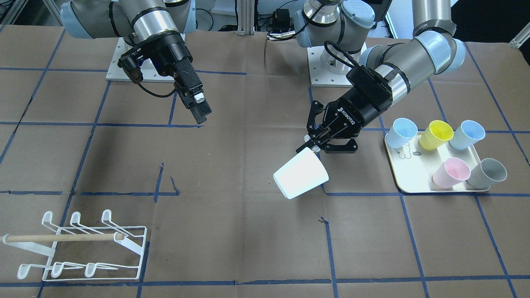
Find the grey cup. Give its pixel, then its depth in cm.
(489, 171), 88.3 cm
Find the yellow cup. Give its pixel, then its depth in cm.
(437, 133), 94.1 cm
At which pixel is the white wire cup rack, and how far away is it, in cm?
(62, 248), 74.9 cm
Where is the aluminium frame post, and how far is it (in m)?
(246, 8), 1.094 m
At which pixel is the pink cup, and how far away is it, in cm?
(454, 171), 88.1 cm
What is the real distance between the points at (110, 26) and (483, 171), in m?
1.060
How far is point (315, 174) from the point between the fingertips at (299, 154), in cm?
5.4
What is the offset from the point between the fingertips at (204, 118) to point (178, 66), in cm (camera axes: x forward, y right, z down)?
-7.5, -3.1, -8.3
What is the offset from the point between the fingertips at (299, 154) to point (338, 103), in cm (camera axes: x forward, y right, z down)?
-0.7, 7.4, -9.6
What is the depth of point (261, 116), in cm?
99.4
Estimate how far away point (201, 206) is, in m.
0.829
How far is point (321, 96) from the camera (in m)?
1.052
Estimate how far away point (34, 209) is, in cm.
80.2
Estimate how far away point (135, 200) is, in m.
0.828
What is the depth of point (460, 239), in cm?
82.0
